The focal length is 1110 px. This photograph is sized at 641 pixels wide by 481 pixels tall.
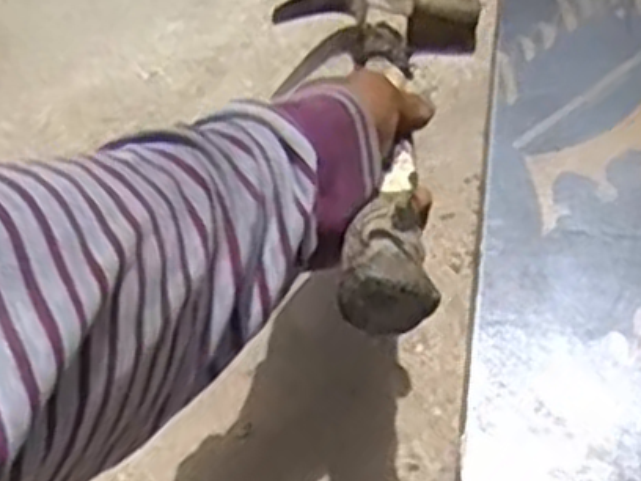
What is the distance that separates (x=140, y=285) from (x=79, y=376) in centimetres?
3.8

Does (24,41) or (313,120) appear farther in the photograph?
(24,41)

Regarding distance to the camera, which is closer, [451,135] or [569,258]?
[569,258]

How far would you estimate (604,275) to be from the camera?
0.578 m

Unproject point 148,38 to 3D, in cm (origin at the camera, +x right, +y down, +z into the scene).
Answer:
(-11.6, -13.7, 75.6)

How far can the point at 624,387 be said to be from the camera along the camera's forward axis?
540mm

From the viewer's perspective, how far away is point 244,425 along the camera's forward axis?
596 millimetres

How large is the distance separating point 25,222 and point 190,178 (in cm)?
9.3

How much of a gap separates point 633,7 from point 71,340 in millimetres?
488

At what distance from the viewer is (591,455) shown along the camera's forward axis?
1.705 ft

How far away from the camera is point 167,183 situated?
388mm

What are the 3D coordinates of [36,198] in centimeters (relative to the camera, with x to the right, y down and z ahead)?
(-8.2, -1.2, 32.5)

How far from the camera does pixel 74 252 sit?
0.321 meters

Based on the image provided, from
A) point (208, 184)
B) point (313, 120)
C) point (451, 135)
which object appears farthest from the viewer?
point (451, 135)

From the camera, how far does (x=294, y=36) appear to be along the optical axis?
74.6 centimetres

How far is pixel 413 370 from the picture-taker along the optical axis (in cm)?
61.0

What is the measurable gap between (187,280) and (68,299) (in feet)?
0.211

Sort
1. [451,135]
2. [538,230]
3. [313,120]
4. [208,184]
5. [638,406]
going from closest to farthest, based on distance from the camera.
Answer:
1. [208,184]
2. [313,120]
3. [638,406]
4. [538,230]
5. [451,135]

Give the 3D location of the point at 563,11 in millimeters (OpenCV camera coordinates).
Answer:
(152, -143, 687)

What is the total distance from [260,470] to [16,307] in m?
0.304

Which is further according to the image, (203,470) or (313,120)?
(203,470)

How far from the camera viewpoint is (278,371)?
0.611m

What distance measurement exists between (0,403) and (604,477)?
322 millimetres
